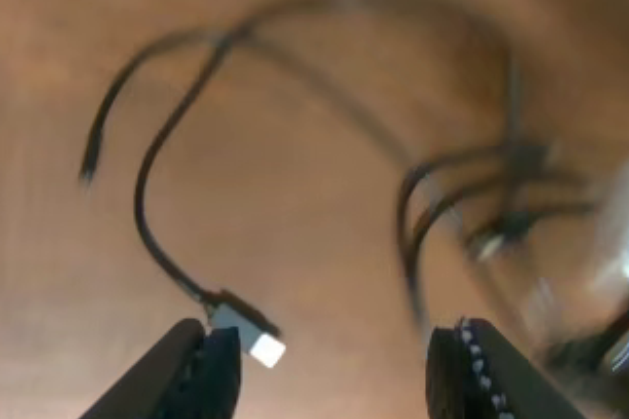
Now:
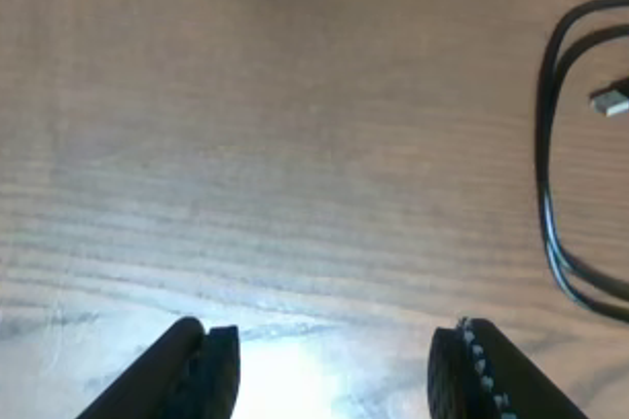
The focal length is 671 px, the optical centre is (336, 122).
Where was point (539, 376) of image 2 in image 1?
on the gripper
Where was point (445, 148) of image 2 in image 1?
[344, 277]
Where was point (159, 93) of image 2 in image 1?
[97, 241]
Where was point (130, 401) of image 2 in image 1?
on the gripper
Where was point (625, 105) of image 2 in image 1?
[490, 232]
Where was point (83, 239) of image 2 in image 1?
[25, 376]
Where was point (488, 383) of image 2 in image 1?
on the gripper
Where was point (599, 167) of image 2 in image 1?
[475, 285]
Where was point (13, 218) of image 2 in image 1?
out of view
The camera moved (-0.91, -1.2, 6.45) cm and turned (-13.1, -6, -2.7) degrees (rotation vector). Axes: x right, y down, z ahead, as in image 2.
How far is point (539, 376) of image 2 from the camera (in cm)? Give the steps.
In image 1: it moves with the camera, so can't triangulate
Depth by eye ≈ 7.5 cm
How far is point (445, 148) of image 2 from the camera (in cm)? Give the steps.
In image 1: (344, 277)
Lens distortion: small
Without the rotation = (344, 277) rotated by (13.1, 6, 2.7) degrees = (410, 123)
Disparity in x = 410 − 445 = -35 px
Pixels from centre = 410 − 336 = 74 px
Depth = (focal length × move right − pixels from centre × move ahead) ÷ disparity = (671 × (-0.91) − 74 × 6.45) ÷ (-35) = (-610.61 − 477.3) ÷ (-35) = -1087.91 ÷ (-35) = 31.1 cm
